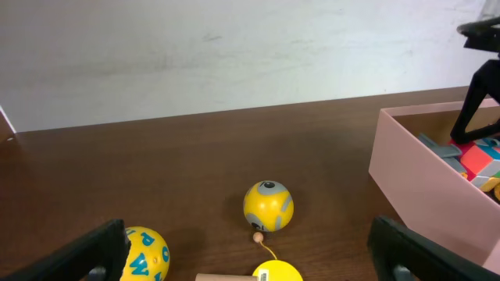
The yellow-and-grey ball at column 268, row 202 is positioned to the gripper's right.
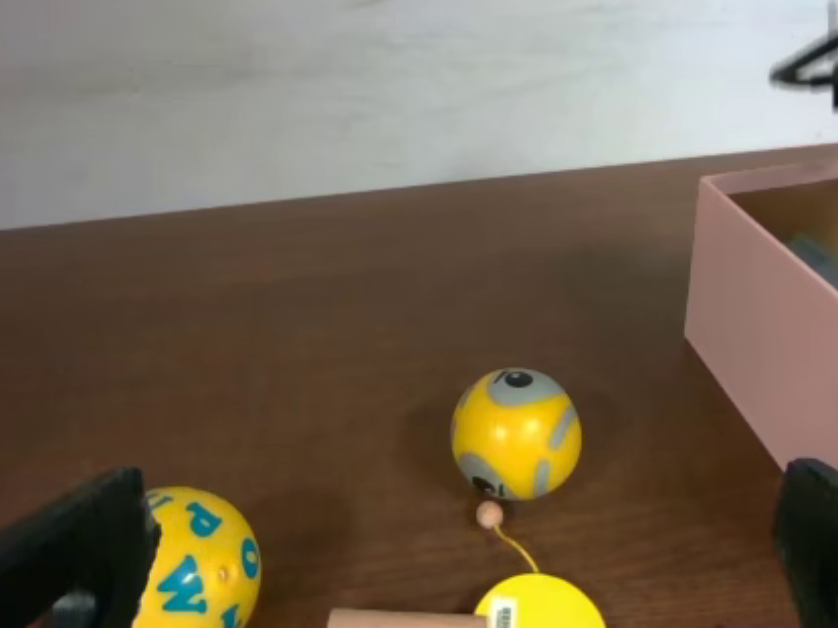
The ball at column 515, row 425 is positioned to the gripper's right.
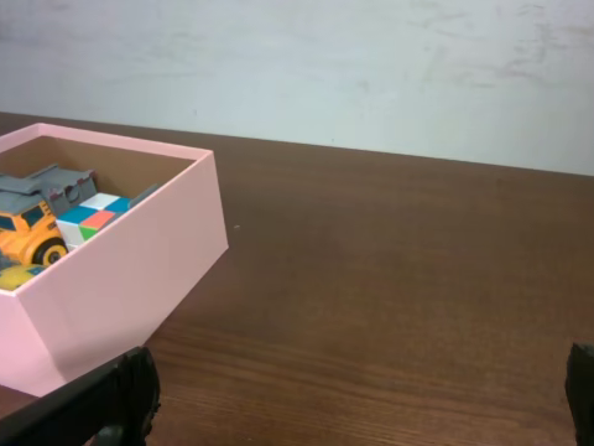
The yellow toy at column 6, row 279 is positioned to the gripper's left.
